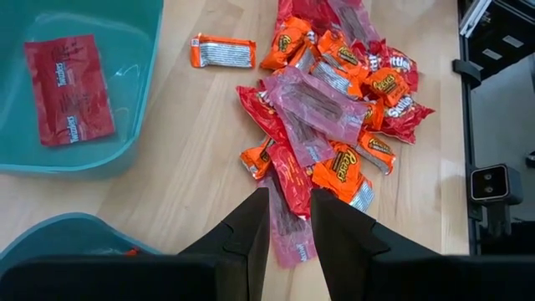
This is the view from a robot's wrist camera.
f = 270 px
The approach depth from the fingertips to the teal bowl seen at (123, 21) is about 23.0 cm.
Measured along the approach axis, the fingertips are short of the orange wrapper seen at (220, 51) by 23.9 cm.
The orange candy seen at (387, 84) appears at a camera distance of 36.1 cm.
The axial distance from the jaws to the pink wrapper seen at (305, 96) is 21.8 cm.
Aligning the TCP with the pink wrapper seen at (305, 96) requires a shift to the right.
With the gripper as reference, the orange wrapper seen at (220, 51) sits to the left.
The TCP must translate sideways to align with the orange candy seen at (387, 84), by 14.6 cm right.
